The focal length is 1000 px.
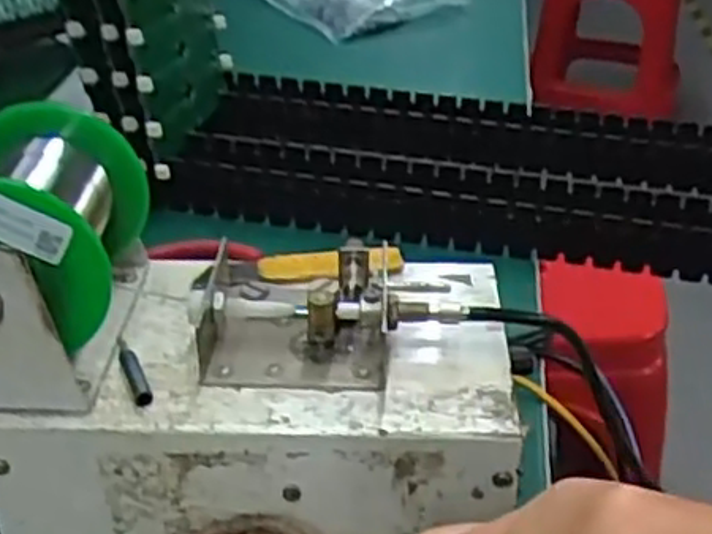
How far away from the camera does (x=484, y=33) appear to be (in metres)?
0.87

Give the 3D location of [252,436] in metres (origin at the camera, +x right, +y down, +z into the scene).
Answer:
(-0.034, 0.055, 0.323)

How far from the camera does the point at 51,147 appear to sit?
37.0cm

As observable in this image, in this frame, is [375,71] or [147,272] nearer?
[147,272]

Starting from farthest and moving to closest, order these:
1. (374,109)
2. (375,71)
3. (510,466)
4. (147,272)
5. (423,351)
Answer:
(375,71)
(374,109)
(147,272)
(423,351)
(510,466)

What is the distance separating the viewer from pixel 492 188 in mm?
551

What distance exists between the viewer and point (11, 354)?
1.041ft

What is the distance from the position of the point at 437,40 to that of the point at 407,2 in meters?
0.04

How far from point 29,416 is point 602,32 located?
2.40 m

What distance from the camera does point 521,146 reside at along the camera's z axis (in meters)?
0.62

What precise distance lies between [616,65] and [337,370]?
2517 mm

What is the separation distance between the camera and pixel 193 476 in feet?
1.09

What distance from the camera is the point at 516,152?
2.027 ft

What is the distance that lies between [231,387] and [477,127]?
335 mm

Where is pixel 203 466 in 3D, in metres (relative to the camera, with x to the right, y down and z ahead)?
(-0.050, 0.066, 0.329)

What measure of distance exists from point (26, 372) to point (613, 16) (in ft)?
7.78

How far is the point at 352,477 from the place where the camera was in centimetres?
32.8

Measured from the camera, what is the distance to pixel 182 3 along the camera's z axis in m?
0.60

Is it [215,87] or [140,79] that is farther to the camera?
[215,87]

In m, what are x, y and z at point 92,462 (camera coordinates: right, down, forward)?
(-0.087, 0.065, 0.329)

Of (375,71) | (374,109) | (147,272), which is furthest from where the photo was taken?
(375,71)
